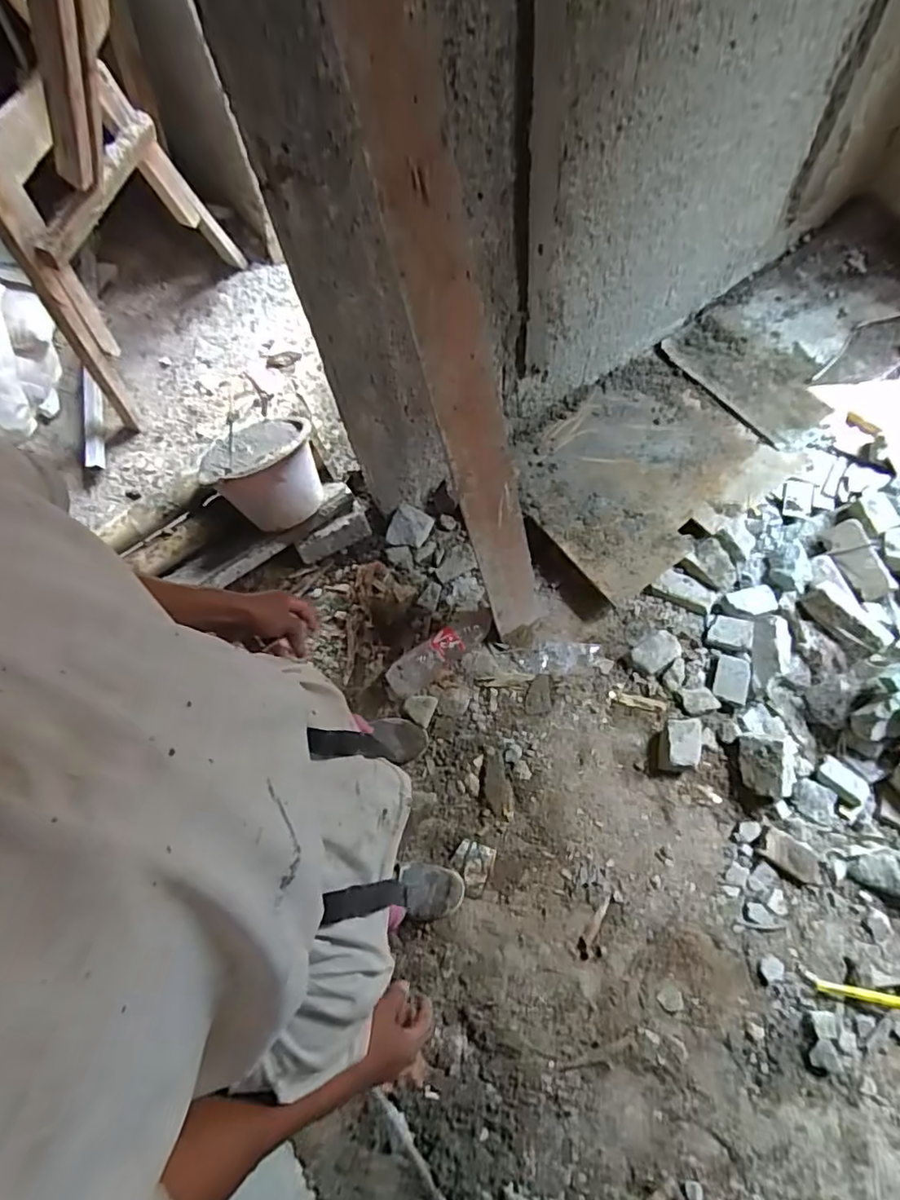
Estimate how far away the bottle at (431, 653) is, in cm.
147.6
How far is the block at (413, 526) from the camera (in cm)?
162.4
